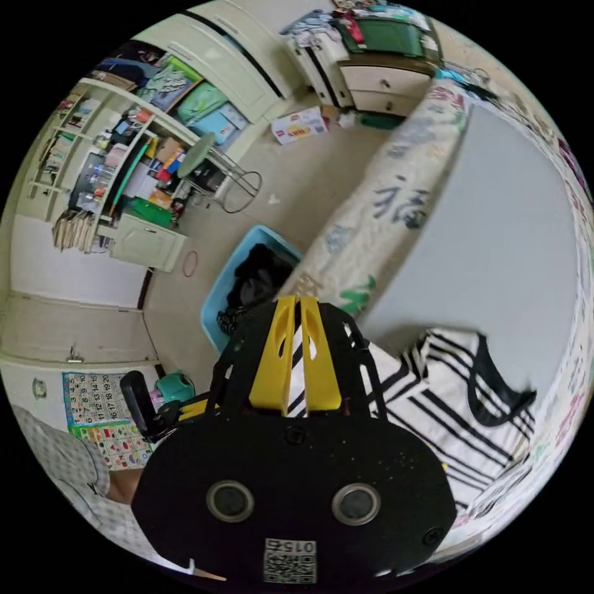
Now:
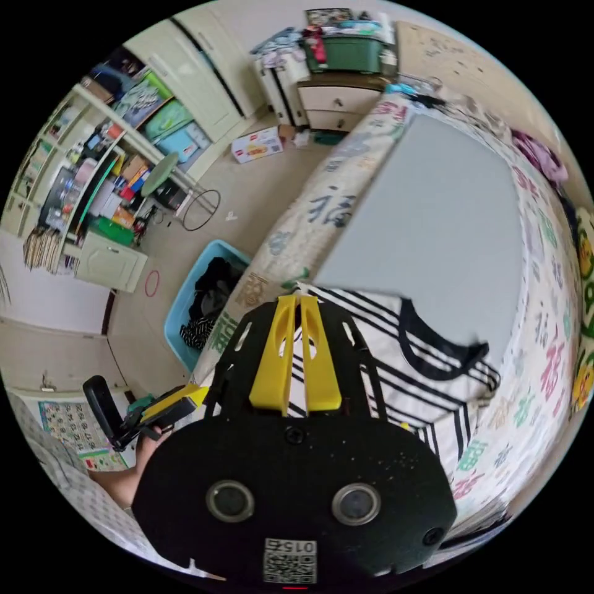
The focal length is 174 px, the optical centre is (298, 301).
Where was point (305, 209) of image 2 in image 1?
[369, 201]
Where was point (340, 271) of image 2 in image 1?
[416, 290]
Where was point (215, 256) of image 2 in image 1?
[257, 242]
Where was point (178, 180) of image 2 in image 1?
[216, 162]
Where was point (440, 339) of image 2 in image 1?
[501, 383]
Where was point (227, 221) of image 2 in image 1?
[269, 204]
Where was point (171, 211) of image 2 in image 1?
[209, 193]
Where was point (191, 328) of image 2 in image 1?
[228, 315]
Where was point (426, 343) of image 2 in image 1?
[489, 387]
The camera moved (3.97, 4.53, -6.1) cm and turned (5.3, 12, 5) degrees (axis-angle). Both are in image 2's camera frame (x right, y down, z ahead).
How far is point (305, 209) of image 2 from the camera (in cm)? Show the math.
Match in image 1: (369, 201)
Lens distortion: too large to triangulate
Estimated depth ≈ 37.8 cm
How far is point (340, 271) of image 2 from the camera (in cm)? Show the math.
Match in image 1: (416, 290)
Lens distortion: too large to triangulate
Estimated depth ≈ 30.9 cm
